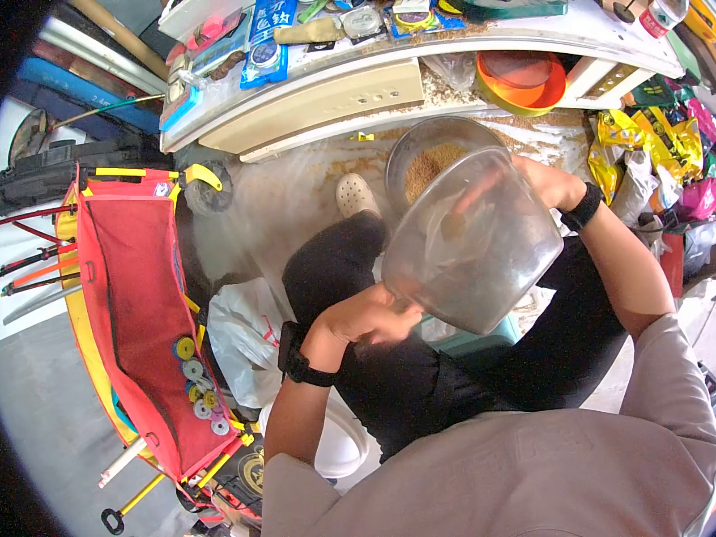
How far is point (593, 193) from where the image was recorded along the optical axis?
20.5cm

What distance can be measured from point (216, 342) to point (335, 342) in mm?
748

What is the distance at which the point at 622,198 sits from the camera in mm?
510

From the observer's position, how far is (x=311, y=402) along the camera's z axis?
1.019 feet

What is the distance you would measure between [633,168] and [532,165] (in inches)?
26.16

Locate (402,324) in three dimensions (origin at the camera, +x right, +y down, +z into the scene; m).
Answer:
(0.049, 0.062, 0.296)

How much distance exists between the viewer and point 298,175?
845 mm

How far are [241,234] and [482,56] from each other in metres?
0.953

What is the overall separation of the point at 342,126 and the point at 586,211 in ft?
2.235

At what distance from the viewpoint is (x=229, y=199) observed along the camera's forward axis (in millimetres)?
935

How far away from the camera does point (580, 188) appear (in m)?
0.211

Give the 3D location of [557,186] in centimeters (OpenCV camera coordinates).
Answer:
(20.6, -8.6, 22.1)

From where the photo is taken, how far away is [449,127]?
617 millimetres

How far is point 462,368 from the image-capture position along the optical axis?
39.8 centimetres

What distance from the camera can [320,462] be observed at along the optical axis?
0.612 metres

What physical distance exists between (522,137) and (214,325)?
44.62 inches

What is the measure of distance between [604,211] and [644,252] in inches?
3.16

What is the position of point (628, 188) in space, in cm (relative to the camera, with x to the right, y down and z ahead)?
(79.1, -23.9, 48.0)
